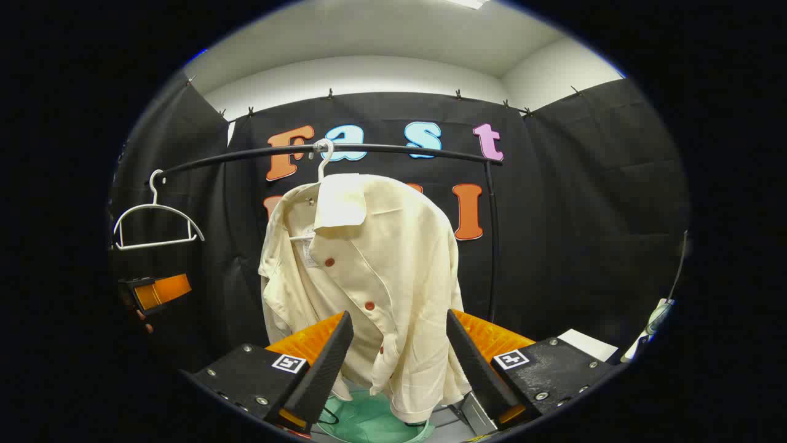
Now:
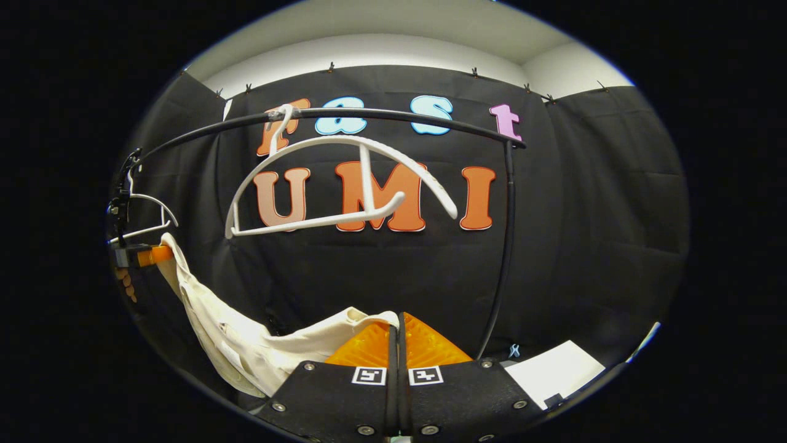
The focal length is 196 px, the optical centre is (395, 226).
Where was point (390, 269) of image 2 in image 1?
hidden
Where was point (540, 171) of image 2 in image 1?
[522, 183]
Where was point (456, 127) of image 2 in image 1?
[447, 155]
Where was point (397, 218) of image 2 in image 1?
hidden
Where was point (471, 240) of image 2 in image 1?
[465, 249]
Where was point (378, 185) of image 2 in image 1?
hidden
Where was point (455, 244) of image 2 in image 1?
hidden
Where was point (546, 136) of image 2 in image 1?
[526, 149]
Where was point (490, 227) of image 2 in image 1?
[481, 237]
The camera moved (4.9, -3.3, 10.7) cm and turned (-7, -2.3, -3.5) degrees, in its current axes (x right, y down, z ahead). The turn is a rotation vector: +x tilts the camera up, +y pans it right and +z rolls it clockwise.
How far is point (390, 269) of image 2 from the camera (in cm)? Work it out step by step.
Same point in image 1: hidden, so can't triangulate
Depth by eye ≈ 80.6 cm
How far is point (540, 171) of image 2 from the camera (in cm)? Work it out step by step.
Same point in image 1: (522, 183)
Lens distortion: too large to triangulate
Depth by eye ≈ 78.4 cm
